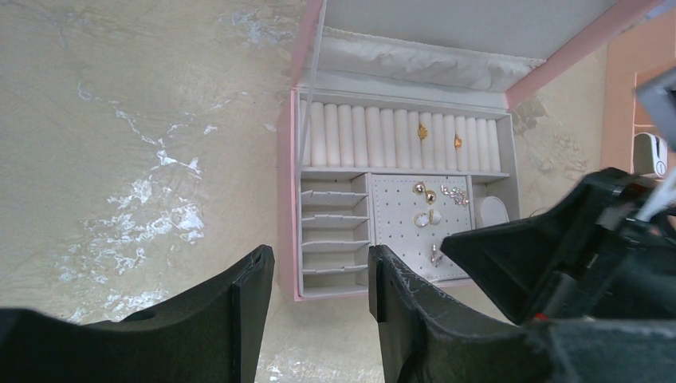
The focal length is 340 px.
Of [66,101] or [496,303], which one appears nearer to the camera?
[496,303]

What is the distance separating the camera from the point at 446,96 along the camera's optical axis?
0.327m

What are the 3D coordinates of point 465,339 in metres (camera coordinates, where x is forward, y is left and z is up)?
(0.044, -0.016, -0.019)

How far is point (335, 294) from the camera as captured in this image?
263 millimetres

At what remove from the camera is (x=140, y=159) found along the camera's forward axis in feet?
1.012

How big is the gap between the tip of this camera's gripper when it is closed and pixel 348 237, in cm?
16.0

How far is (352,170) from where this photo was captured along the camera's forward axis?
0.291m

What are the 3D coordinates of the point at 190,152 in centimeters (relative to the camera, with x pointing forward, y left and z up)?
(32.4, 14.4, 4.0)

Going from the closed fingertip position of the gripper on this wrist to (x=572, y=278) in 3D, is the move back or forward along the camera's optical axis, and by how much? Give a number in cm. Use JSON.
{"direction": "forward", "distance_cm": 2.7}

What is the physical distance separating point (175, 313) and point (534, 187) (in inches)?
19.19

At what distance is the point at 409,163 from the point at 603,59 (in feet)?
1.495

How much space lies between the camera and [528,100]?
0.476 meters

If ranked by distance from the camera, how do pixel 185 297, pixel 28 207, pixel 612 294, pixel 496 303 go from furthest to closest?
pixel 28 207
pixel 496 303
pixel 612 294
pixel 185 297

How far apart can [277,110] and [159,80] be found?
0.112 metres

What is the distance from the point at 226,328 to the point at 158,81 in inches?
12.24

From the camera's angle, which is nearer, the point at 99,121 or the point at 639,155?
the point at 99,121

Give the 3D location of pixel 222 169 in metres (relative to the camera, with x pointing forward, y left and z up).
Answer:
(0.331, 0.117, 0.024)

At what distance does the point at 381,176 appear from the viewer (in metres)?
0.303

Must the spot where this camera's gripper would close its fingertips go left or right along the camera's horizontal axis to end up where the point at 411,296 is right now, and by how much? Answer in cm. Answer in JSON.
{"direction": "right", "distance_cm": 2.6}

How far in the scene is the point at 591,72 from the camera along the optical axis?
527 millimetres

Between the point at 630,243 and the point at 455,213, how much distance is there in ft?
0.537

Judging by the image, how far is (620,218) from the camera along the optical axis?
15.5cm

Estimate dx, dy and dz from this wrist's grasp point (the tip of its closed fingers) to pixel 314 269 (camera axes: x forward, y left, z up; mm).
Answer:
(121, 15, -33)

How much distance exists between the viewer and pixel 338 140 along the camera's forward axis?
303 mm

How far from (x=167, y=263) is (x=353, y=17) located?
258 mm

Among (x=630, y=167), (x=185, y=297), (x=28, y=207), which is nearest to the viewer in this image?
(x=185, y=297)

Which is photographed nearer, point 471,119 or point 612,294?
point 612,294
